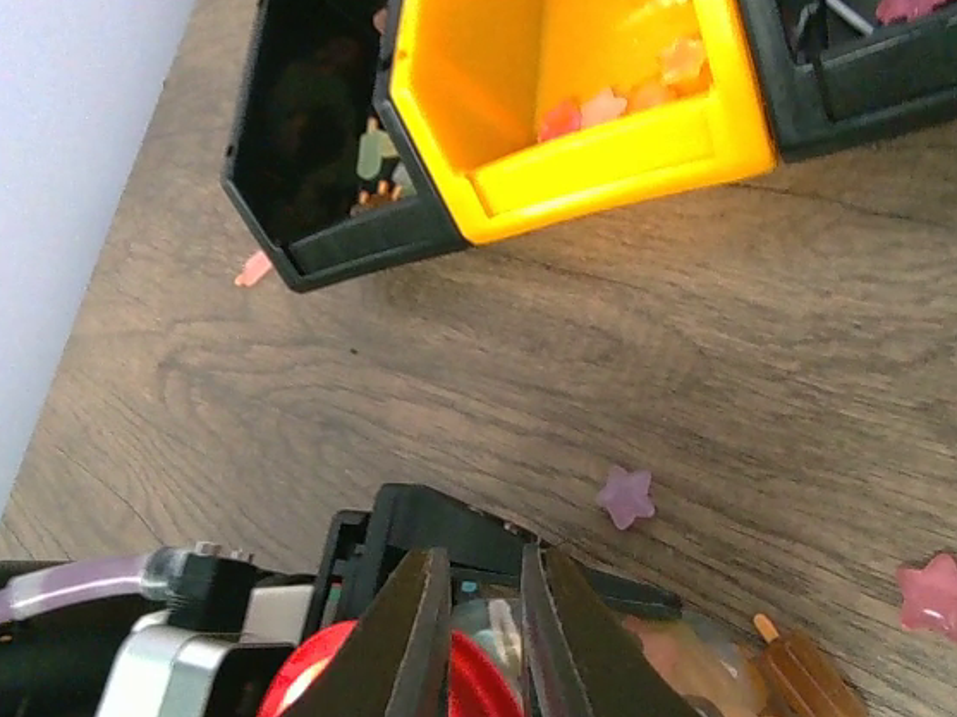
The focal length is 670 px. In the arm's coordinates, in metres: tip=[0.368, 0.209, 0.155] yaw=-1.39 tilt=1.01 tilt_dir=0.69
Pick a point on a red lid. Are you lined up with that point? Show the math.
Red lid: pixel (485, 714)
Spot straight below the gripper: (774, 605)
Error right in the picture ≈ -0.010 m
Error up in the picture ≈ -0.018 m
Picture right, in the arm's axes = (cos(yaw), sin(yaw)) = (cos(-1.39), sin(-1.39)) = (0.180, -0.984)
Picture up, in the arm's axes = (-sin(yaw), cos(yaw)) = (0.984, 0.180)
Move = error right × picture right + error up × picture up = -0.010 × (0.180, -0.984) + (-0.018) × (0.984, 0.180) = (-0.020, 0.007) m
Goal = tip + move = (0.368, 0.209) + (-0.020, 0.007) = (0.348, 0.216) m
Distance to move = √((-0.020)² + 0.007²) = 0.021 m
Lined up (within 0.02 m)? 0.021 ≥ 0.02, so no
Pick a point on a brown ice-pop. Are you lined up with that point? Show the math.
Brown ice-pop: pixel (798, 667)
Spot straight below the gripper: (774, 605)
Error right in the picture ≈ 0.005 m
Error up in the picture ≈ -0.017 m
Picture right, in the arm's axes = (cos(yaw), sin(yaw)) = (cos(-1.39), sin(-1.39)) = (0.180, -0.984)
Picture up, in the arm's axes = (-sin(yaw), cos(yaw)) = (0.984, 0.180)
Move = error right × picture right + error up × picture up = 0.005 × (0.180, -0.984) + (-0.017) × (0.984, 0.180) = (-0.016, -0.008) m
Goal = tip + move = (0.368, 0.209) + (-0.016, -0.008) = (0.352, 0.201) m
Distance to move = √((-0.016)² + (-0.008)²) = 0.018 m
Lined up (within 0.02 m)? 0.018 < 0.02, so yes
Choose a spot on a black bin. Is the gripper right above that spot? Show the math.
Black bin: pixel (841, 88)
Spot straight below the gripper: (774, 605)
Error right in the picture ≈ 0.052 m
Error up in the picture ≈ 0.130 m
Picture right, in the arm's axes = (cos(yaw), sin(yaw)) = (cos(-1.39), sin(-1.39)) = (0.180, -0.984)
Picture up, in the arm's axes = (-sin(yaw), cos(yaw)) = (0.984, 0.180)
Move = error right × picture right + error up × picture up = 0.052 × (0.180, -0.984) + 0.130 × (0.984, 0.180) = (0.137, -0.028) m
Goal = tip + move = (0.368, 0.209) + (0.137, -0.028) = (0.505, 0.181) m
Distance to move = √(0.137² + (-0.028)²) = 0.140 m
Lined up (within 0.02 m)? 0.140 ≥ 0.02, so no
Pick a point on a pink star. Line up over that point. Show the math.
Pink star: pixel (940, 602)
Spot straight below the gripper: (774, 605)
Error right in the picture ≈ 0.042 m
Error up in the picture ≈ 0.000 m
Picture right, in the arm's axes = (cos(yaw), sin(yaw)) = (cos(-1.39), sin(-1.39)) = (0.180, -0.984)
Picture up, in the arm's axes = (-sin(yaw), cos(yaw)) = (0.984, 0.180)
Move = error right × picture right + error up × picture up = 0.042 × (0.180, -0.984) + 0.000 × (0.984, 0.180) = (0.008, -0.041) m
Goal = tip + move = (0.368, 0.209) + (0.008, -0.041) = (0.376, 0.168) m
Distance to move = √(0.008² + (-0.041)²) = 0.042 m
Lined up before the move (within 0.02 m)? 0.042 ≥ 0.02, so no
